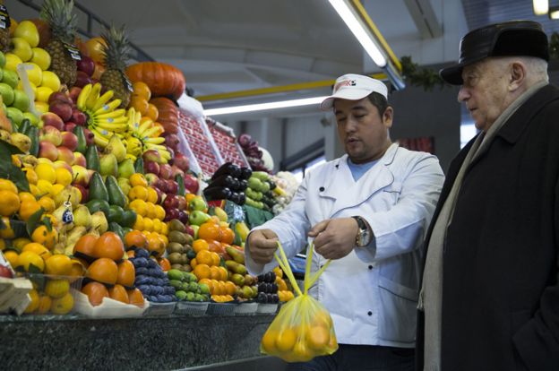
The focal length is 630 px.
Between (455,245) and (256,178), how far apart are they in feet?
11.4

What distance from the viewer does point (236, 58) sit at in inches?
516

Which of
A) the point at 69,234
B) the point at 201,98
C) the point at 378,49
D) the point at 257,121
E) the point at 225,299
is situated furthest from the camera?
the point at 257,121

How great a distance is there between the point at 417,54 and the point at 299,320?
806 cm

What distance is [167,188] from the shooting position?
386cm

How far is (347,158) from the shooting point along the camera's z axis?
2646mm

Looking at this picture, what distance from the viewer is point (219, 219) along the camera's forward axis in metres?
4.20

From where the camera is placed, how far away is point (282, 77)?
570 inches

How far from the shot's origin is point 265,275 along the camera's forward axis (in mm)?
3773

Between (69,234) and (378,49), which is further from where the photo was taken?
(378,49)

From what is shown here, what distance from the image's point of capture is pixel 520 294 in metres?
1.56

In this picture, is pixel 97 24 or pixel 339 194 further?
pixel 97 24

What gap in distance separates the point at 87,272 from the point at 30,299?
17.3 inches

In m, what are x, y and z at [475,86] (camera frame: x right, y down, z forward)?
(0.60, -0.30, 1.92)

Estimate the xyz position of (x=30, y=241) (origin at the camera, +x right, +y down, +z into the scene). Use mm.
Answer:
(-929, 208, 2328)

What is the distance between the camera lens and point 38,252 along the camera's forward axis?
224 cm

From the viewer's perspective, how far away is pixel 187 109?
17.6 feet

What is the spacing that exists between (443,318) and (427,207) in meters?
0.63

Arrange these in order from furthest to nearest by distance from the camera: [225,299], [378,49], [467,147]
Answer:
[378,49] → [225,299] → [467,147]

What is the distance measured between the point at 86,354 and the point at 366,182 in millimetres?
1196

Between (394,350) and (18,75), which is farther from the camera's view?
(18,75)

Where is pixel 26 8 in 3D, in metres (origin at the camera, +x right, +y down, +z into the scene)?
(-4.56, -3.19, 11.28)

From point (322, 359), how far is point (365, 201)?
0.61m
